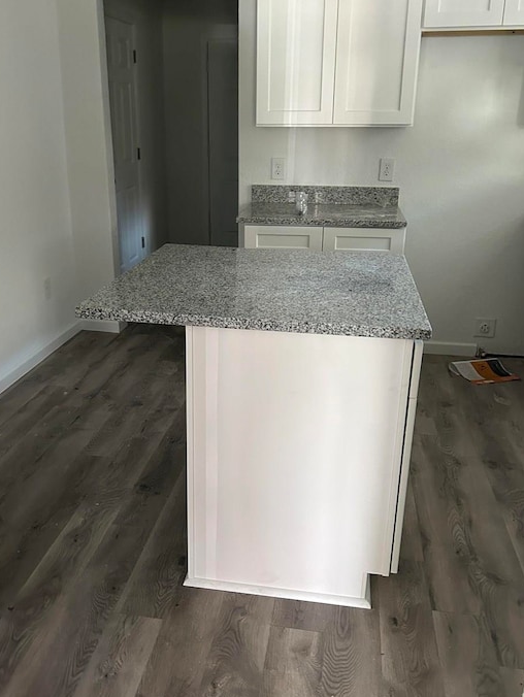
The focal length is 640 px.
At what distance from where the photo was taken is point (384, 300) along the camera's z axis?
185 cm

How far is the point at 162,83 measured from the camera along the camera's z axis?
5444mm

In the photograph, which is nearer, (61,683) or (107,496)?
(61,683)

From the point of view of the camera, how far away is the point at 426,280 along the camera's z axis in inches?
154

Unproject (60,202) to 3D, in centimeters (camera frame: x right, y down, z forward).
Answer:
(-125, -91, 394)

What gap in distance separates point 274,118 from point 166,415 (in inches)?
66.6

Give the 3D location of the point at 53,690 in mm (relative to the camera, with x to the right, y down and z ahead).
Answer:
(-530, 868, 1627)

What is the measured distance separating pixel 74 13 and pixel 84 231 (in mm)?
1275

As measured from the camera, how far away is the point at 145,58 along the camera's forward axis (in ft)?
16.3

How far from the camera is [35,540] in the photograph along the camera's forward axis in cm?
219

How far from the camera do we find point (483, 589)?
204cm

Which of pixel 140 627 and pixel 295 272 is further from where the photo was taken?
pixel 295 272

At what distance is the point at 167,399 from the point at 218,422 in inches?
58.7

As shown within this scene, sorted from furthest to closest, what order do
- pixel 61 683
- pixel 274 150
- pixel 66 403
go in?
pixel 274 150 → pixel 66 403 → pixel 61 683

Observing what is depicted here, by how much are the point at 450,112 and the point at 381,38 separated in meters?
0.63

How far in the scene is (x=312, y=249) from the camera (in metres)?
3.46

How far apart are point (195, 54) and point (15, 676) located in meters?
4.97

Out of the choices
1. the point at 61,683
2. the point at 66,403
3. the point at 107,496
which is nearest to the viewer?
the point at 61,683

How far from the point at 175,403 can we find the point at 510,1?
255 centimetres

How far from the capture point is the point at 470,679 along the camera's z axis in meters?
1.70

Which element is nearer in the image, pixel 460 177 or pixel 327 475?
pixel 327 475

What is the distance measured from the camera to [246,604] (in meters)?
1.95

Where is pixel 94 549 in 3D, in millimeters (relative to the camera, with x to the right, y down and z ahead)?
(-566, 677, 2164)
